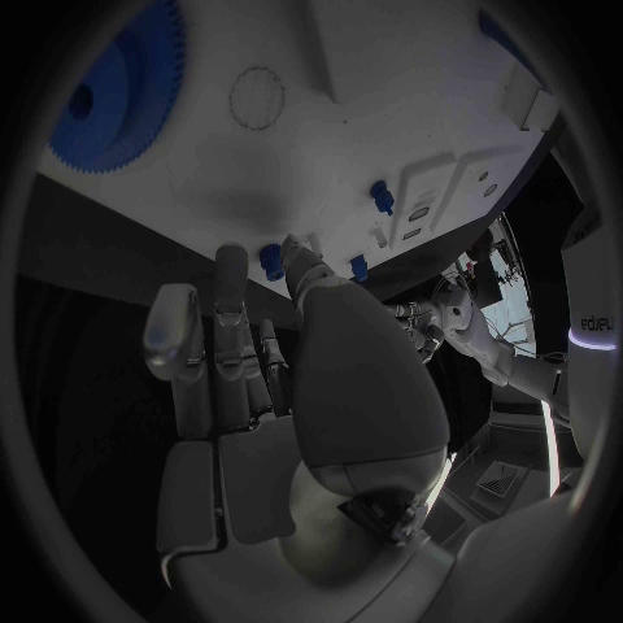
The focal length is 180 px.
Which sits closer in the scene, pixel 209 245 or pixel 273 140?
pixel 273 140

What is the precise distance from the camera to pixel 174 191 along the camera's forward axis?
68 mm

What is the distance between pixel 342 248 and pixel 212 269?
0.444 ft

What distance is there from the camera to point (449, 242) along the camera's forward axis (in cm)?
28.1

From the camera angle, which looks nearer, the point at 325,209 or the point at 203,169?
the point at 203,169

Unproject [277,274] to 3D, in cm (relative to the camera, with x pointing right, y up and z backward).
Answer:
(-2.5, 2.5, -14.5)

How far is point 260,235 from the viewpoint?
5.01 inches

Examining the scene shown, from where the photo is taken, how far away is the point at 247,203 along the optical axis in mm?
97

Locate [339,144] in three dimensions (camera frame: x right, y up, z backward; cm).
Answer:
(1.8, 7.5, -8.0)

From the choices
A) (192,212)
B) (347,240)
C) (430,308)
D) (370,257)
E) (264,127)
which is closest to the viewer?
(264,127)

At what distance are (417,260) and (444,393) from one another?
1.18m

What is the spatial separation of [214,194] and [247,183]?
1.9 centimetres

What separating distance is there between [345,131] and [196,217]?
0.10 meters

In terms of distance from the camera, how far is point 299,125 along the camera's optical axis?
66 mm

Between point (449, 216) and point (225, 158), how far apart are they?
255 millimetres

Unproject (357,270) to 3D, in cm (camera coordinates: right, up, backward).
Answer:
(6.4, 4.1, -21.4)

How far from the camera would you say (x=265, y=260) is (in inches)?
5.48

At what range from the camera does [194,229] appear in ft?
0.31

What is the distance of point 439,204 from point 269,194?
0.18 m

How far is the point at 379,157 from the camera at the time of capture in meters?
0.09

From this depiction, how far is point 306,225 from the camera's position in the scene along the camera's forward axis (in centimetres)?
13.6

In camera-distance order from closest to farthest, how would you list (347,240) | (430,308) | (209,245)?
(209,245) < (347,240) < (430,308)

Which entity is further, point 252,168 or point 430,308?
point 430,308
